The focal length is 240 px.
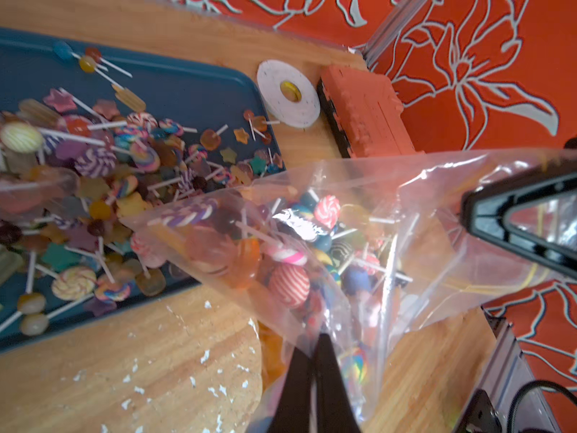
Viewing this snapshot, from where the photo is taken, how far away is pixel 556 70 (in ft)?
1.265

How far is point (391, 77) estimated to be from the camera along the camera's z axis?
0.635 meters

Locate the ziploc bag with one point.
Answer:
(391, 232)

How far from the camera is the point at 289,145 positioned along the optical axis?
0.390 meters

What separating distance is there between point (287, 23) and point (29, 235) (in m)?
0.530

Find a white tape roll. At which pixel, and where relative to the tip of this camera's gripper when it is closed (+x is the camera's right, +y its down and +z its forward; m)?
(289,94), offset (-0.006, -0.251, 0.329)

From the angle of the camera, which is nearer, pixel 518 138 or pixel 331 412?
pixel 331 412

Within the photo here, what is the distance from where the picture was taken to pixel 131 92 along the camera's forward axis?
0.955 feet

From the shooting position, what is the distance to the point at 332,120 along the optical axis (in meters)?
0.435

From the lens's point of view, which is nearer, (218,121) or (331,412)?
(331,412)

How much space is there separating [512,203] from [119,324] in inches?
11.50

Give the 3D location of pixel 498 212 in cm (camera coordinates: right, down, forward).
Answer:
(9.2, -0.2, 9.7)

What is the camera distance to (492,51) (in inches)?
17.82

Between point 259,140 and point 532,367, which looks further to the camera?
point 532,367

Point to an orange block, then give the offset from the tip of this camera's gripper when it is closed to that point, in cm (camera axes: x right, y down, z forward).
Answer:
(364, 108), offset (13.2, -23.3, 33.2)

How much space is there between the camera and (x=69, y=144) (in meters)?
0.213

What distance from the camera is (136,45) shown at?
320mm

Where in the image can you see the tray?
(191, 101)

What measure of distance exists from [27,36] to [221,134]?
19.4cm

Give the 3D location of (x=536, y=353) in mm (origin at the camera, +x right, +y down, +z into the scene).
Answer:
(566, 293, 510)

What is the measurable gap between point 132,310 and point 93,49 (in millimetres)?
266
